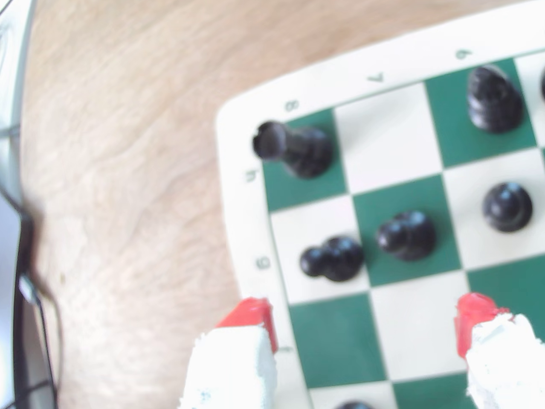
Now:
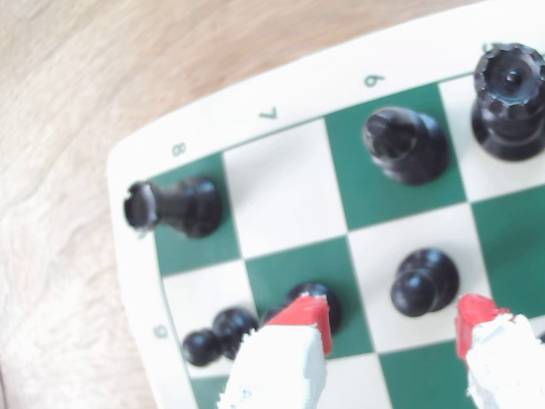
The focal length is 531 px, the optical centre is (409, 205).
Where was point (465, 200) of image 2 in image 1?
[536, 146]
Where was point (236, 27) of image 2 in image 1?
[344, 8]
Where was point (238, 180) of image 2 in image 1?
[347, 131]
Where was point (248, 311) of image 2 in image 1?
[352, 238]
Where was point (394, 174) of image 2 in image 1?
[482, 123]
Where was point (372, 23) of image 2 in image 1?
[461, 10]
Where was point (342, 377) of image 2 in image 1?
[430, 295]
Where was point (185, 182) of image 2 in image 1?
[303, 128]
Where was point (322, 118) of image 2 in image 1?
[422, 82]
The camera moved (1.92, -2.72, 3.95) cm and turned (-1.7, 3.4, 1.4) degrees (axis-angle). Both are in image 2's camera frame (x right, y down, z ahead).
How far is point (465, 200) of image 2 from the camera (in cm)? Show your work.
Match in image 1: (536, 146)
Lens distortion: small
Corrected for the turn = (536, 146) rotated by (1.7, -3.4, -1.4) degrees = (502, 128)
Parallax in y = 128 - 200 = -72 px
Pixels from centre = 128 - 205 = -77 px
Depth = (focal length * move down - pixels from centre * move ahead) / parallax = (531 * (-2.72) - (-77) * 3.95) / (-72) = (-1444.32 - (-304.15)) / (-72) = -1140.17 / (-72) = 15.8 cm
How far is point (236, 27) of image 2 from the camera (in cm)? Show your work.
Match in image 1: (344, 8)
Lens distortion: too large to triangulate
Depth: about 17.1 cm
